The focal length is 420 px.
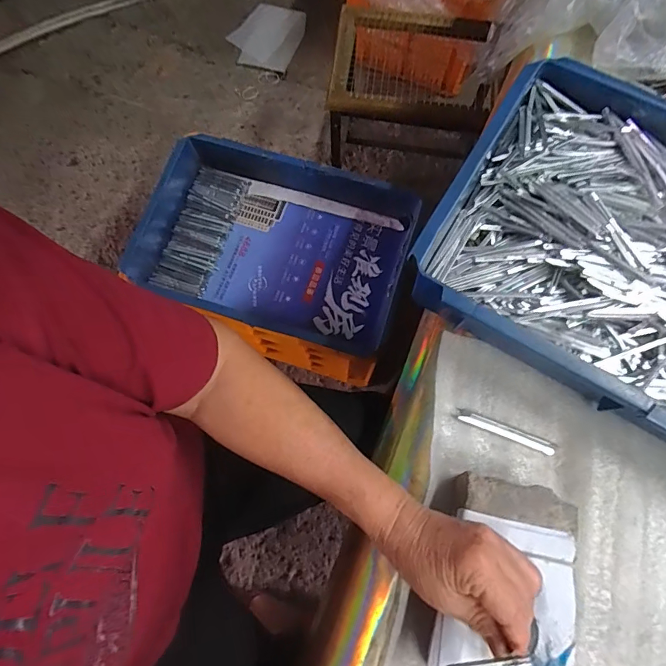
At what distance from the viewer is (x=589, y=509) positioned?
36.3cm

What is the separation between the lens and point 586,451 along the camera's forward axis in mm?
377

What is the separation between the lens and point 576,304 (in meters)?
0.38

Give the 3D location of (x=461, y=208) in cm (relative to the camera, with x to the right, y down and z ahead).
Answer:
(12.5, -12.1, 41.0)

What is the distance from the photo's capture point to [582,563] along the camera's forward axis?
0.35 m

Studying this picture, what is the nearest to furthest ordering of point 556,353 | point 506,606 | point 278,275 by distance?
1. point 506,606
2. point 556,353
3. point 278,275

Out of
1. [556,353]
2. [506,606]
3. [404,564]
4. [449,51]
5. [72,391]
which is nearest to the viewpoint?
[72,391]

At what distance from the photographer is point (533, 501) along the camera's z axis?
338 millimetres

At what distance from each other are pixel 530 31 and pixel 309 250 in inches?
16.33

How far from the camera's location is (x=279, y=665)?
16.56 inches

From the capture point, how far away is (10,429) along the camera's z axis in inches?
6.87

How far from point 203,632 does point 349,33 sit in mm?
939

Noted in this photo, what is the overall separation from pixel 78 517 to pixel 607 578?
39.3 centimetres

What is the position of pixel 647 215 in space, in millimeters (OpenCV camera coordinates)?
(289, -108, 389)

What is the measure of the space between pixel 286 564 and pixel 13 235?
821 mm

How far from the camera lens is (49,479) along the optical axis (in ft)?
0.62

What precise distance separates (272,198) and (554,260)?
1.605ft

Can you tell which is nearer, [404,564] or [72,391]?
[72,391]

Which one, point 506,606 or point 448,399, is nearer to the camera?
point 506,606

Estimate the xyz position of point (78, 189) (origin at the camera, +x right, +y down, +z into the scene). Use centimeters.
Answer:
(-60.6, -34.1, 100.6)

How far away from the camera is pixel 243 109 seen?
1.06 m

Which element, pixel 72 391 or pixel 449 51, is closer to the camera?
pixel 72 391

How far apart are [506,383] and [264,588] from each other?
0.68 meters
